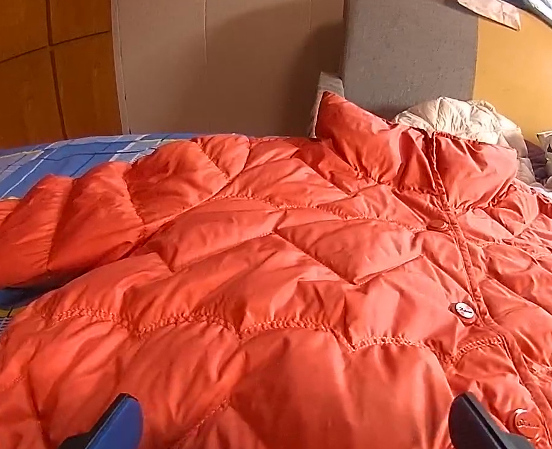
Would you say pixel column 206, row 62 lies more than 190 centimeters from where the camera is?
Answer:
No
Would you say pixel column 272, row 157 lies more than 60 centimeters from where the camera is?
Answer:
No
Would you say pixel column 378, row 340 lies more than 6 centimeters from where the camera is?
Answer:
Yes
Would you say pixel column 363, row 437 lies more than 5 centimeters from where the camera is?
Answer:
Yes
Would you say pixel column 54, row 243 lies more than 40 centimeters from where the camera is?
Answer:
No
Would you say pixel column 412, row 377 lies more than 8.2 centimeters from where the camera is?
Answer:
Yes
